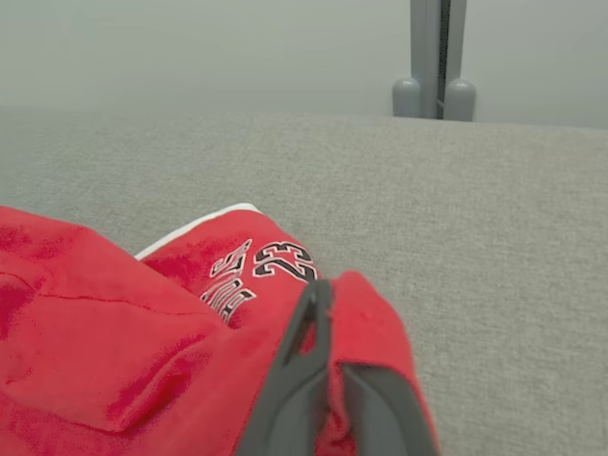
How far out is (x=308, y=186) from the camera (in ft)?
1.038

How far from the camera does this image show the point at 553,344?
20.4 cm

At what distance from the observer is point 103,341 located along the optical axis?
19.2 centimetres

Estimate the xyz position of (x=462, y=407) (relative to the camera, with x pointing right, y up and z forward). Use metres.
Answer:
(0.068, -0.077, 0.191)

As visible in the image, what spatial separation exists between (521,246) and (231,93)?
23.02 inches

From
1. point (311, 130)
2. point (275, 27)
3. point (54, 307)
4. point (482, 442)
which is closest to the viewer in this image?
point (482, 442)

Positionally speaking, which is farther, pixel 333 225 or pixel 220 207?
pixel 220 207

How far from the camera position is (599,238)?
24.4 cm

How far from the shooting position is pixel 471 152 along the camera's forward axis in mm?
322

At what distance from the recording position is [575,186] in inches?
10.96

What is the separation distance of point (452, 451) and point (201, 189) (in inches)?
9.18

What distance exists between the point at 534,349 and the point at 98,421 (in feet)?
0.610

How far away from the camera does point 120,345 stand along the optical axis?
0.620 ft

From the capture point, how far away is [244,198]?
0.317m

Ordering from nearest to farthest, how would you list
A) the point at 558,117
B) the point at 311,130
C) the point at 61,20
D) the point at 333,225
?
the point at 333,225
the point at 311,130
the point at 558,117
the point at 61,20

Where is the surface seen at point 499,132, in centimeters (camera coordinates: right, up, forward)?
(14.3, 7.0, 34.1)

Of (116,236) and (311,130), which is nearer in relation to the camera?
(116,236)

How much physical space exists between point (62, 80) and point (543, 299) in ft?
2.869

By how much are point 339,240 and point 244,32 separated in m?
0.481

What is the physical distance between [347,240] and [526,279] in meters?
0.099

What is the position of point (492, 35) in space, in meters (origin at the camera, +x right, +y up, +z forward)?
(0.220, 0.224, 0.548)

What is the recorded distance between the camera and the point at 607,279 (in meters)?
0.224

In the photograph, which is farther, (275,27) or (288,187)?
(275,27)
